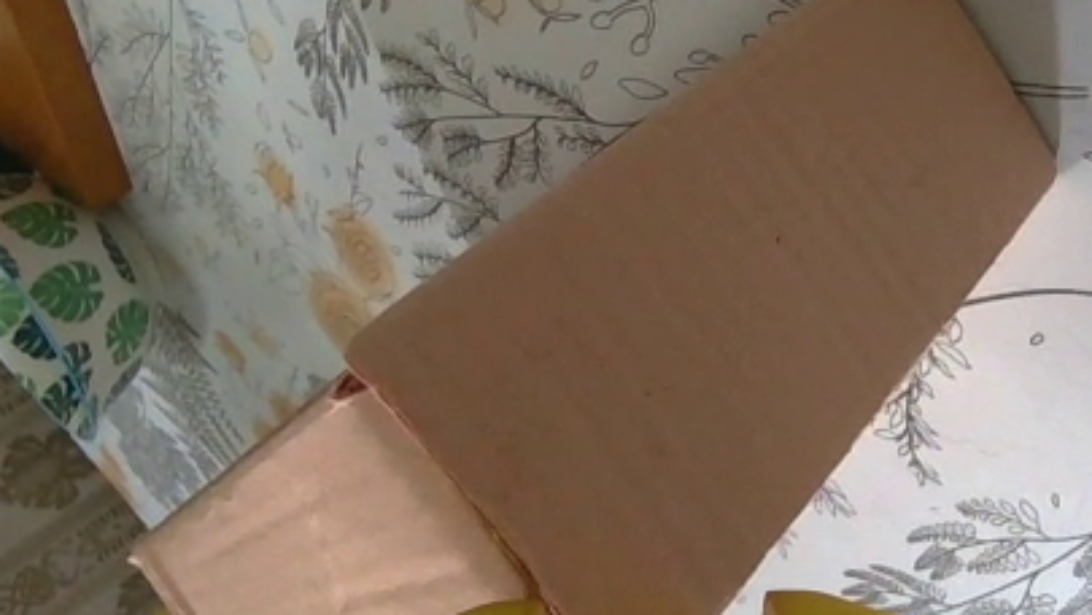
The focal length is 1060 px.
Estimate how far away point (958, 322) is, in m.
0.177
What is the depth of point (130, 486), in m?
0.712
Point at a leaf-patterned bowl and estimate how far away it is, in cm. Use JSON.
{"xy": [41, 273], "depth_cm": 37.5}
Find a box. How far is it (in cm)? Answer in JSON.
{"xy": [618, 395], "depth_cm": 10.1}
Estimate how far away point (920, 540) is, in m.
0.212
